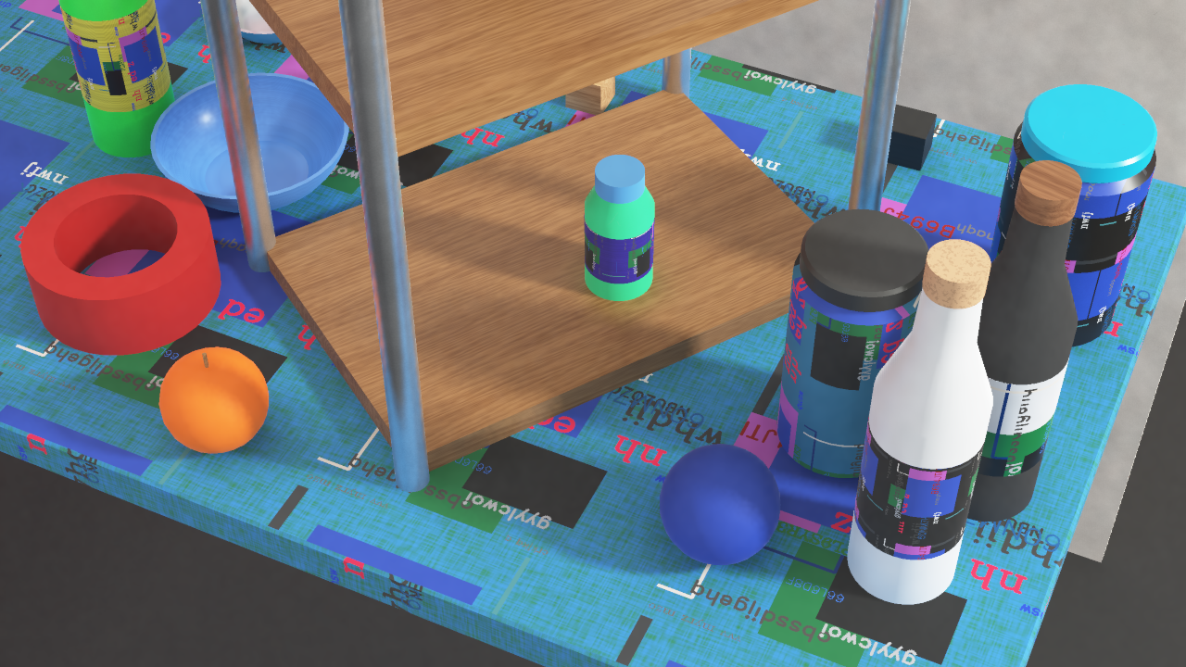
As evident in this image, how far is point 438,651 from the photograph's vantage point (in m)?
1.853

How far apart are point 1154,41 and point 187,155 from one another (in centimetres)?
76.9

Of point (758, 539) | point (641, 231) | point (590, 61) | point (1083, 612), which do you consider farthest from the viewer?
point (1083, 612)

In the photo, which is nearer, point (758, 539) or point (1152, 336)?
point (758, 539)

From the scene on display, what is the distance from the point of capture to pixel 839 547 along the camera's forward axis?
1.048 meters

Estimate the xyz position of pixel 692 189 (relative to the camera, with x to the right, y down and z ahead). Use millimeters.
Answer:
(66, -95, 1235)

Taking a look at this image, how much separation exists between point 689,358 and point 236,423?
0.279m

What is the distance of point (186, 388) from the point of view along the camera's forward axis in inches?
41.75

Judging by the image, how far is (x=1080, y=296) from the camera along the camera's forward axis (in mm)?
1117

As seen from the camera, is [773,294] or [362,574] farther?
[773,294]

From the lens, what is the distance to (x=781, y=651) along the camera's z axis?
1.000m

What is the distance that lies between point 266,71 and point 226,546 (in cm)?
73.7

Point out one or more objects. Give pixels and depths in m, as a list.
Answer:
- bowl [284,137]: 1.288 m

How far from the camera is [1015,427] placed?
100.3cm

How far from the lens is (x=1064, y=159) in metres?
1.053

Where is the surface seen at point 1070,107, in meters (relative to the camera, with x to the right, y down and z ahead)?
(0.277, -0.131, 1.083)

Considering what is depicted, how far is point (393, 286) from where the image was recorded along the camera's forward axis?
0.958 metres

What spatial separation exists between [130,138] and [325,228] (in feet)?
0.554
